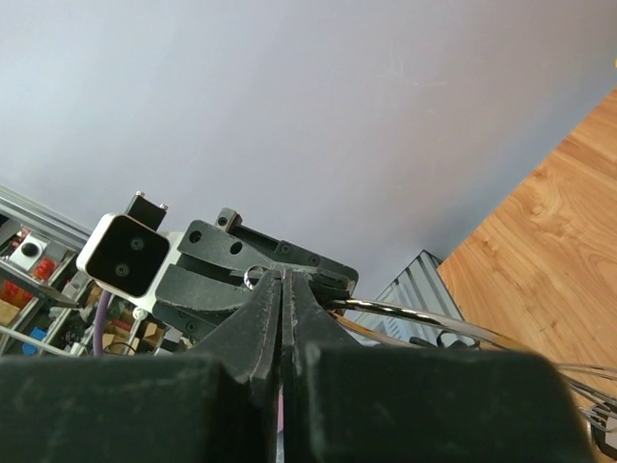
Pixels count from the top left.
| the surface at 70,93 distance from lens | 59 cm. |
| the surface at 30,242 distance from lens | 66 cm. |
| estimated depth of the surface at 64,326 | 387 cm. |
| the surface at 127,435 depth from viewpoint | 3 cm. |
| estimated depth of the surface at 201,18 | 55 cm. |
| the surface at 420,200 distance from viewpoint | 70 cm. |
